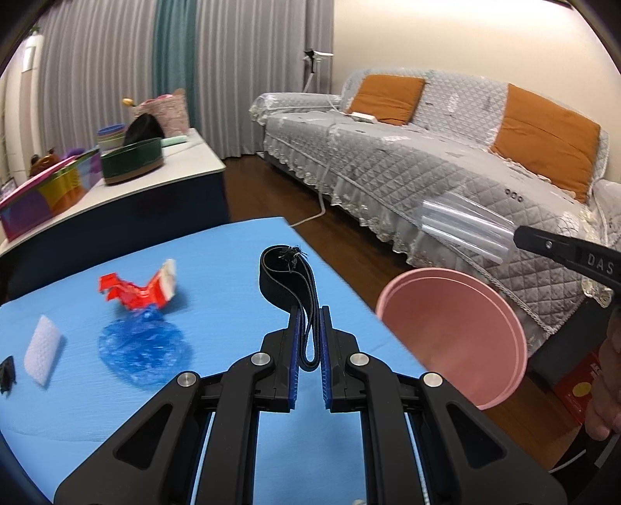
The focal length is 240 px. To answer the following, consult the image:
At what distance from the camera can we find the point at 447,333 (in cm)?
38.9

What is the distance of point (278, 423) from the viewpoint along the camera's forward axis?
0.15 meters

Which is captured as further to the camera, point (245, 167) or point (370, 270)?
point (245, 167)

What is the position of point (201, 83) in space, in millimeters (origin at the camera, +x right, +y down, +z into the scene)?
(-923, -1432, 1483)

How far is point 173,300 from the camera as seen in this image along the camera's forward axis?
248 mm

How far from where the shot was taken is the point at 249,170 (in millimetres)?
1702

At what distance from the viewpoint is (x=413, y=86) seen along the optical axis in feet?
3.52

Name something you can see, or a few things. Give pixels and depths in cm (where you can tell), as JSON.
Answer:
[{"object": "black elastic strap", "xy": [285, 272], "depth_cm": 12.5}, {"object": "red wrapper", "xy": [136, 289], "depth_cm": 24.2}, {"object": "blue plastic film", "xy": [142, 351]}, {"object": "blue worktop", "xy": [223, 324], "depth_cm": 22.9}]

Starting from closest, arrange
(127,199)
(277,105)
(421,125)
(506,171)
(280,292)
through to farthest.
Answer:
(280,292), (127,199), (506,171), (421,125), (277,105)

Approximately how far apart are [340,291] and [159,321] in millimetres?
200

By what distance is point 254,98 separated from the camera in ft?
5.91

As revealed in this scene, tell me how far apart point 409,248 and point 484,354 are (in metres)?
0.46

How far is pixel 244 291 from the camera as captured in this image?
270 millimetres

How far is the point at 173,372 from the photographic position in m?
0.17

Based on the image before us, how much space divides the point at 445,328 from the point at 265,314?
347 mm

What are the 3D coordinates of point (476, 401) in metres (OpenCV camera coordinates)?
(0.271, 0.242, 0.264)

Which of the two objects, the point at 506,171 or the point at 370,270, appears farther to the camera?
the point at 370,270

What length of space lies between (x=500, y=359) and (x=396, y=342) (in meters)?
0.24
